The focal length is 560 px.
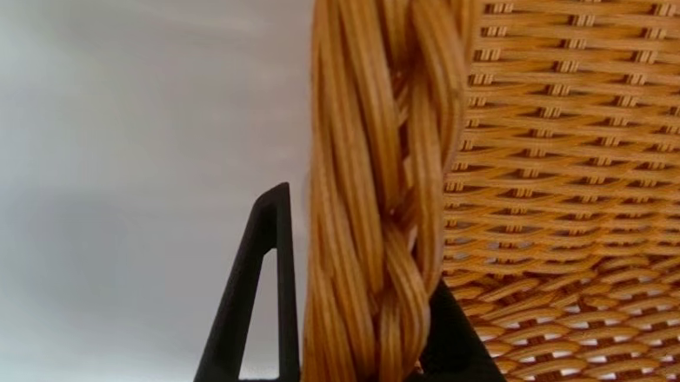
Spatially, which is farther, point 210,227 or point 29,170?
point 210,227

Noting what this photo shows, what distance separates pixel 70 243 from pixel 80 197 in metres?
0.015

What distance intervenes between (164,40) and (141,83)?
0.012 metres

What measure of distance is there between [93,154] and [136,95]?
0.019m

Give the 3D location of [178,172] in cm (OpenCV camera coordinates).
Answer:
(-4.4, -0.5, 14.8)

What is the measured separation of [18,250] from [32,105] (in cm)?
4.2

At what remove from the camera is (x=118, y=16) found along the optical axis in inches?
4.97

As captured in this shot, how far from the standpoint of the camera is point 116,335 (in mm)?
166

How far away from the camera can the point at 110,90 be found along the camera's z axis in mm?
133

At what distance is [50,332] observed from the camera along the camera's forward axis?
158 millimetres

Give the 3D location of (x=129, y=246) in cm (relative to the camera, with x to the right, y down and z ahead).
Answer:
(-6.0, 1.6, 15.4)

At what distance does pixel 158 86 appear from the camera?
0.448 feet

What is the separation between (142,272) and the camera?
15.8 centimetres

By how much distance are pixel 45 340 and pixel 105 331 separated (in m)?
0.018

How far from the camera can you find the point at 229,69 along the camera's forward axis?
0.461ft

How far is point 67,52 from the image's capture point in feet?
0.413

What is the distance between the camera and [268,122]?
0.151 m

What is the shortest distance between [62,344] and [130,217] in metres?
0.049

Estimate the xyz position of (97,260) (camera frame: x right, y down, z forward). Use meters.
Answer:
(-0.069, 0.020, 0.152)
